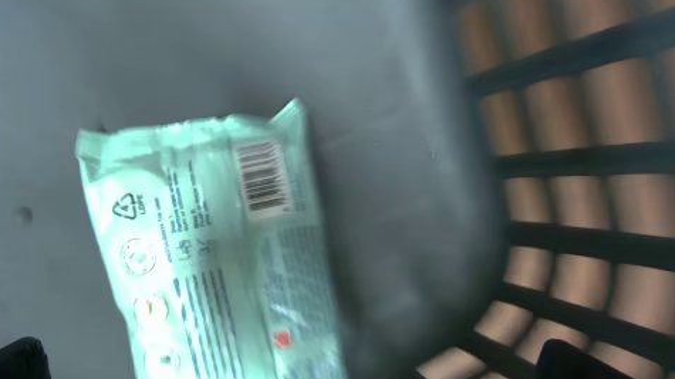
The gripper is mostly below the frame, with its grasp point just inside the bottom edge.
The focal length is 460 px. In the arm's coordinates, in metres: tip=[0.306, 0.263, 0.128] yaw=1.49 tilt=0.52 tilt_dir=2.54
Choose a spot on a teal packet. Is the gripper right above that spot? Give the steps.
Teal packet: pixel (202, 193)
Where the gripper would land: (226, 294)
Offset right in the image ≈ -0.009 m
Offset up in the image ≈ 0.036 m
Image right, in the arm's axes = (cos(yaw), sin(yaw)) = (cos(1.49), sin(1.49)) = (0.081, 0.997)
Image up, in the arm's axes = (-sin(yaw), cos(yaw)) = (-0.997, 0.081)
Move = offset right × image right + offset up × image up = -0.009 × (0.081, 0.997) + 0.036 × (-0.997, 0.081) = (-0.037, -0.006) m
Goal = tip + move = (0.306, 0.263) + (-0.037, -0.006) = (0.269, 0.257) m
Length of the move = √((-0.037)² + (-0.006)²) = 0.037 m
Lined up (within 0.02 m)? 0.037 ≥ 0.02, so no
